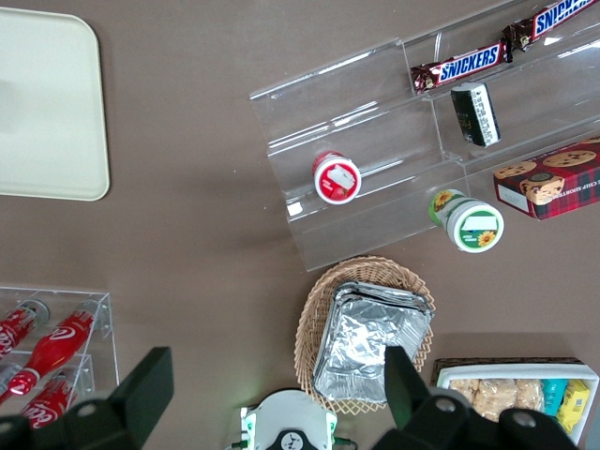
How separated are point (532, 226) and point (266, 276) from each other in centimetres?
45.0

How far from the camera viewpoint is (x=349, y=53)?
0.52 m

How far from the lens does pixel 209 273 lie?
623 millimetres

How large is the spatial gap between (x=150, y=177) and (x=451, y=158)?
0.45 meters

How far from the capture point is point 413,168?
580 millimetres

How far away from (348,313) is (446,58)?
0.39 m

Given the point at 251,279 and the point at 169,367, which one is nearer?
the point at 169,367

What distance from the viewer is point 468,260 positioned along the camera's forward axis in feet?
2.08

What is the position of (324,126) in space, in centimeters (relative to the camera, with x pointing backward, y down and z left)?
(-55.0, -14.2, -2.8)

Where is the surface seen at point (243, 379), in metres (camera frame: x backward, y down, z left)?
(-0.690, 0.290, 0.115)

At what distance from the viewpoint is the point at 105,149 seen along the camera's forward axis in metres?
0.55

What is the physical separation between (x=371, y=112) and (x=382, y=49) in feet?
0.28

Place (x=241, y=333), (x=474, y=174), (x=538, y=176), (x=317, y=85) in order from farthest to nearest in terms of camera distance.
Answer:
(x=241, y=333) → (x=317, y=85) → (x=474, y=174) → (x=538, y=176)

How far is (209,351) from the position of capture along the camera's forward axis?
66.9cm

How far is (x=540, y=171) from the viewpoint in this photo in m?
0.43

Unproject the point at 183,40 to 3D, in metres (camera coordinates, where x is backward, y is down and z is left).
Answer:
(-0.508, -0.247, 0.166)

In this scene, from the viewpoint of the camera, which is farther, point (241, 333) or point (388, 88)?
point (241, 333)

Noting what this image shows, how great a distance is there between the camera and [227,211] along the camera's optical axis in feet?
1.94

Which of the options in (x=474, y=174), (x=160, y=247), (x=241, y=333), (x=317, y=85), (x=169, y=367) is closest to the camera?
(x=169, y=367)

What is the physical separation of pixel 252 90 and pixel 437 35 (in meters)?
0.27

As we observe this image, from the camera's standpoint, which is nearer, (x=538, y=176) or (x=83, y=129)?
(x=538, y=176)

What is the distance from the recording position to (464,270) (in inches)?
25.26

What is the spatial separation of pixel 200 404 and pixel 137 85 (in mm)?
565
